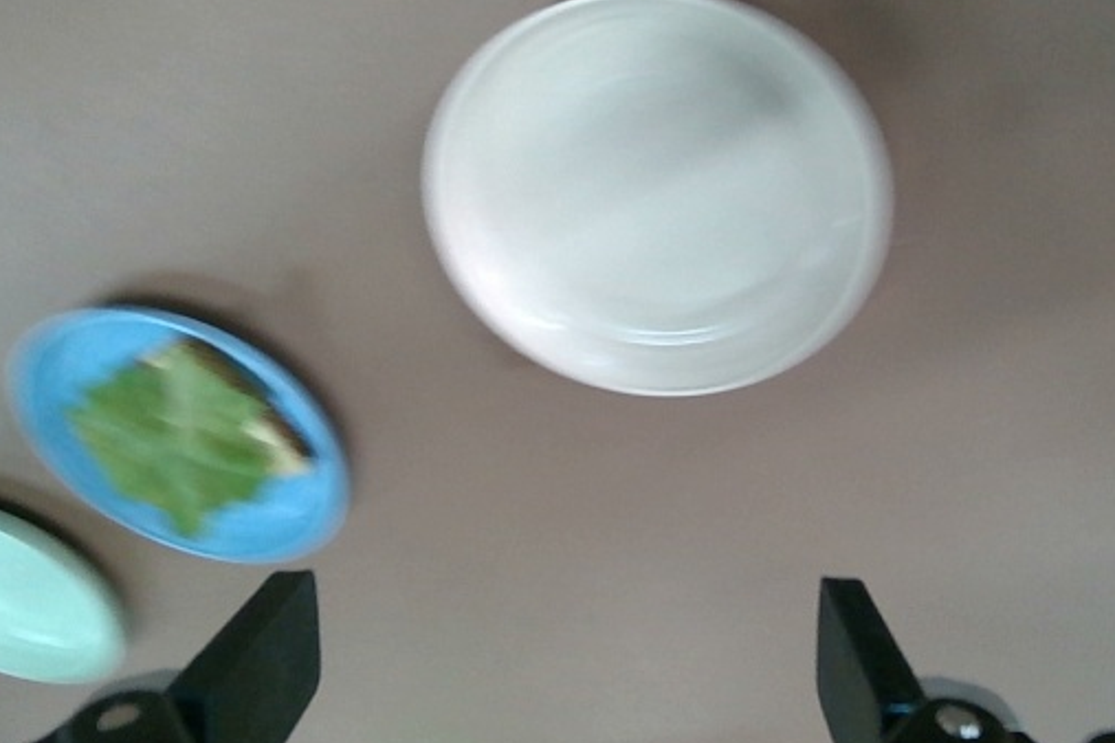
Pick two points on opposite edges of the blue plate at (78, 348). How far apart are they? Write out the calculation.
Actual size ≈ 20.7 cm
Opposite edges: (16, 349), (344, 513)
Apparent size = sqrt((344 - 16)^2 + (513 - 349)^2) = 367 px
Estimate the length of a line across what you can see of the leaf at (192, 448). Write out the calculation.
Actual size ≈ 10.4 cm
Opposite edges: (133, 364), (230, 502)
Apparent size = sqrt((230 - 133)^2 + (502 - 364)^2) = 169 px
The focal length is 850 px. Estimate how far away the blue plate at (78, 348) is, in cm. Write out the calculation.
Distance from the camera = focal length * actual size / apparent size = 850 * 20.7 / 367 = 47.9 cm
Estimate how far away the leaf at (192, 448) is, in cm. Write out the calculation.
Distance from the camera = focal length * actual size / apparent size = 850 * 10.4 / 169 = 52.3 cm
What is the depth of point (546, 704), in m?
0.642
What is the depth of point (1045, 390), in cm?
42.3
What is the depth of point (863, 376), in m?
0.436
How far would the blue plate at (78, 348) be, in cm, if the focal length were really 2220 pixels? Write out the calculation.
Distance from the camera = focal length * actual size / apparent size = 2220 * 20.7 / 367 = 125.2 cm
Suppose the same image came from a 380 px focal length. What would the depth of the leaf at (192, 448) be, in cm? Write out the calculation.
Distance from the camera = focal length * actual size / apparent size = 380 * 10.4 / 169 = 23.4 cm
